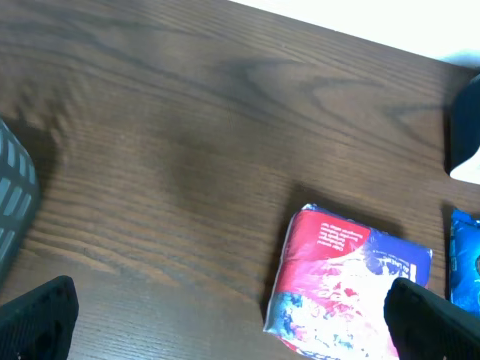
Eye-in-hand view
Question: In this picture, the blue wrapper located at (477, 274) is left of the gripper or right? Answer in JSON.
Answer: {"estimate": "right"}

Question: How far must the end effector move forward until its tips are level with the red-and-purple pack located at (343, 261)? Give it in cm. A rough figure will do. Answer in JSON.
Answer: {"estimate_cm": 15}

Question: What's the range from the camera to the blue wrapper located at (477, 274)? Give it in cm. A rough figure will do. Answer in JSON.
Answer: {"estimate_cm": 33}

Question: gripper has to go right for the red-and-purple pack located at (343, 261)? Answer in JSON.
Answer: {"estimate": true}

